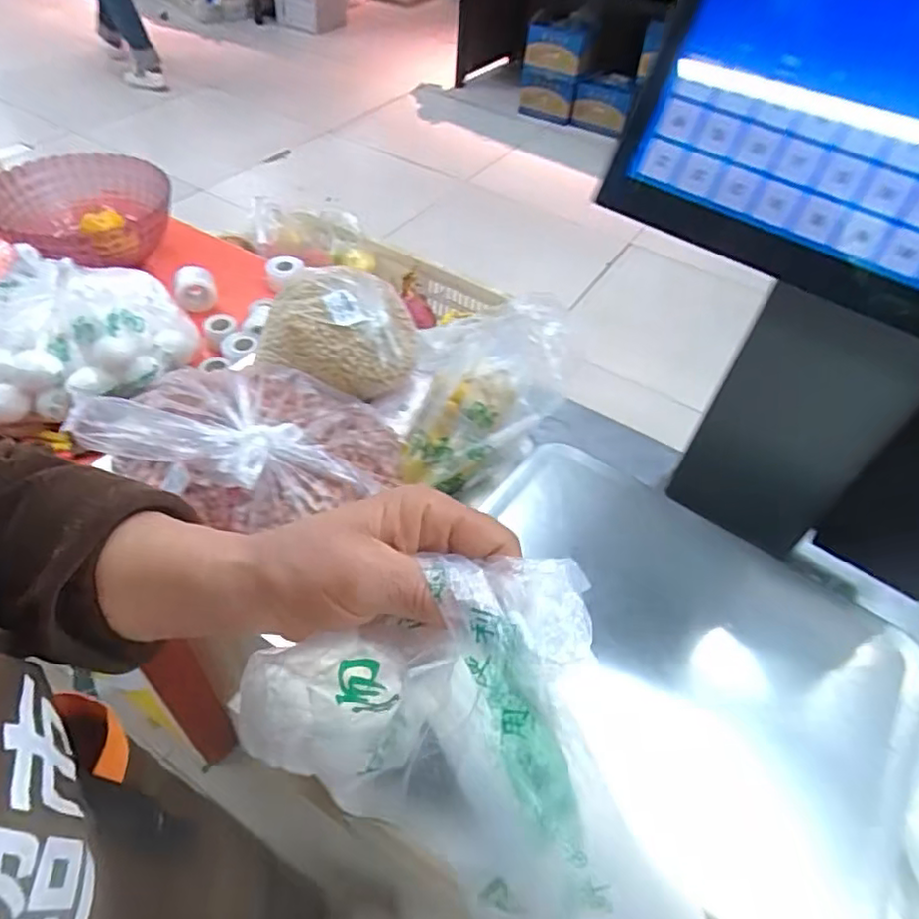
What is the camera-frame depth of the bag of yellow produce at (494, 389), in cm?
65.9
